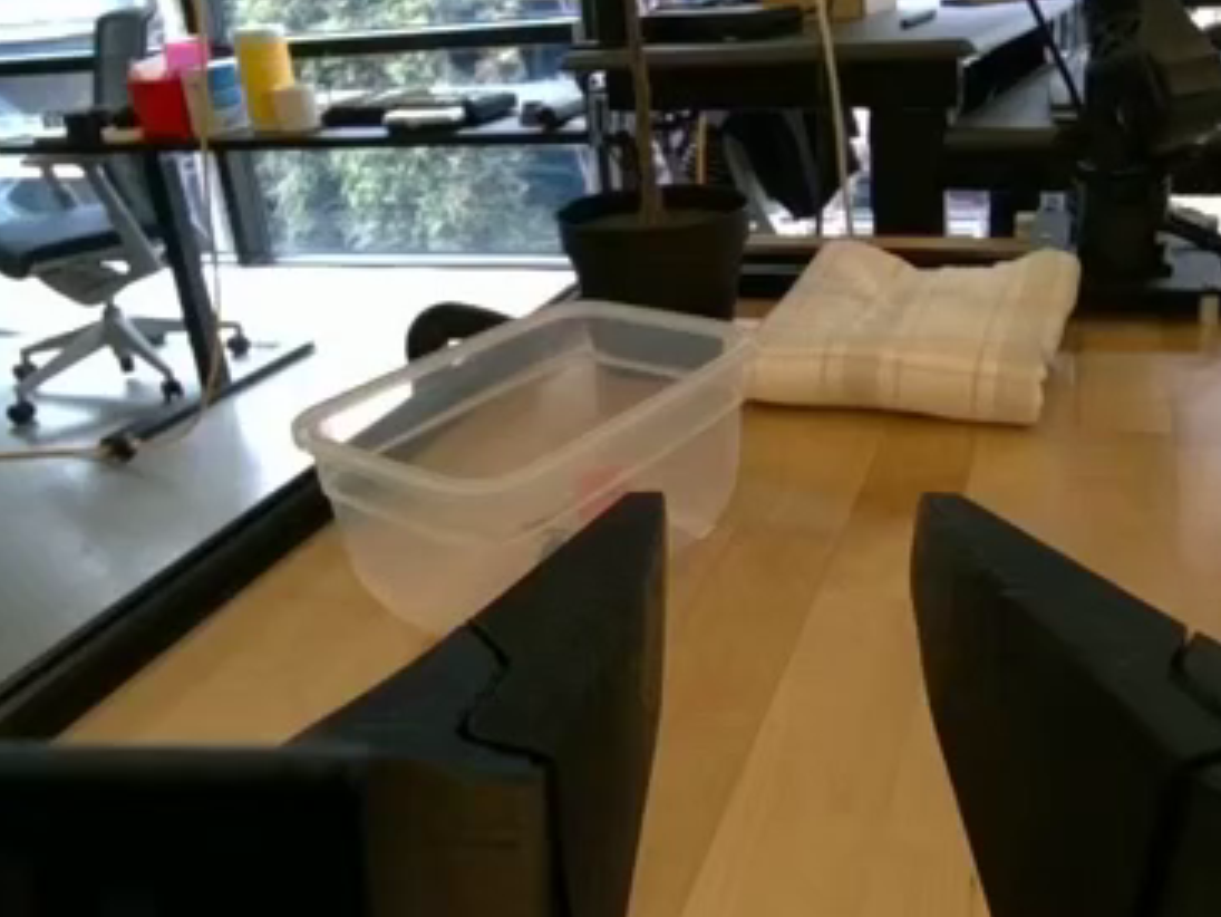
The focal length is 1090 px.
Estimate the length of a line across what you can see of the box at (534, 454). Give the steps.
Physical span ≈ 16.5 cm
Edges: (341, 525), (743, 379)
Span in pixels = √((743 - 341)² + (525 - 379)²) = 428 px
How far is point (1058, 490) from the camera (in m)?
0.502
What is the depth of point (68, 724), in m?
0.384
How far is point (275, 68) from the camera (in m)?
2.310
